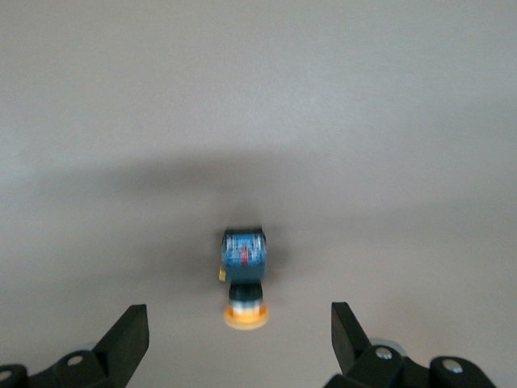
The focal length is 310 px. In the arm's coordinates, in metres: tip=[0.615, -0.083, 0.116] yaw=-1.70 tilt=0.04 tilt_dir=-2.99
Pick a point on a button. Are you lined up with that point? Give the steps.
Button: at (246, 318)
Spot straight below the gripper: (244, 252)
Offset right in the image ≈ 0.000 m
Offset up in the image ≈ -0.056 m
Image right, in the arm's axes = (cos(yaw), sin(yaw)) = (cos(-1.70), sin(-1.70)) = (-0.129, -0.992)
Image up, in the arm's axes = (-sin(yaw), cos(yaw)) = (0.992, -0.129)
Move = offset right × image right + offset up × image up = 0.000 × (-0.129, -0.992) + (-0.056) × (0.992, -0.129) = (-0.056, 0.007) m
Goal = tip + move = (0.615, -0.083) + (-0.056, 0.007) = (0.559, -0.076) m
Length of the move = √((-0.056)² + 0.007²) = 0.056 m
Lined up (within 0.02 m)? 0.056 ≥ 0.02, so no
